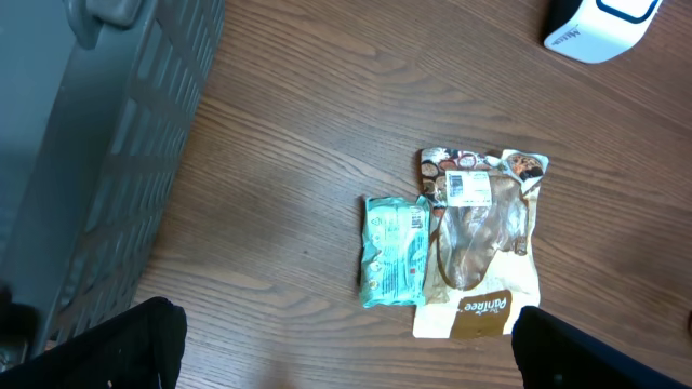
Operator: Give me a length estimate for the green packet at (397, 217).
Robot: I'd say 11.4 centimetres.
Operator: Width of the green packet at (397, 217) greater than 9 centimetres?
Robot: no
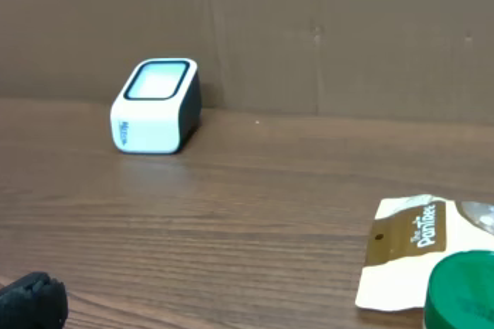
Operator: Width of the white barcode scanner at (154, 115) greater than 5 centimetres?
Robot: yes
